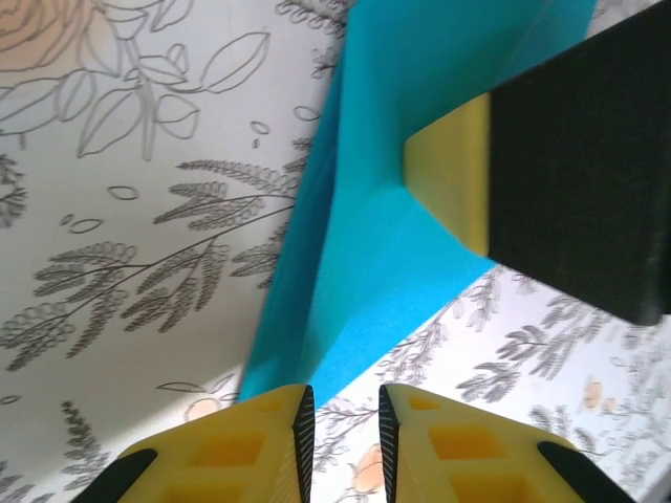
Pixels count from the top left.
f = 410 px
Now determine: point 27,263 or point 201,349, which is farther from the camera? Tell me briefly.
The more distant is point 201,349.
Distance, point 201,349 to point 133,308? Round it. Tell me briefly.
I'd say 2 cm.
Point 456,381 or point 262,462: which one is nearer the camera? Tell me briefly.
The closer one is point 262,462.
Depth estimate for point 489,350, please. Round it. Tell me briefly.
Its depth is about 16 cm.
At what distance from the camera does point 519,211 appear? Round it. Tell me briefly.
It's roughly 8 cm from the lens.
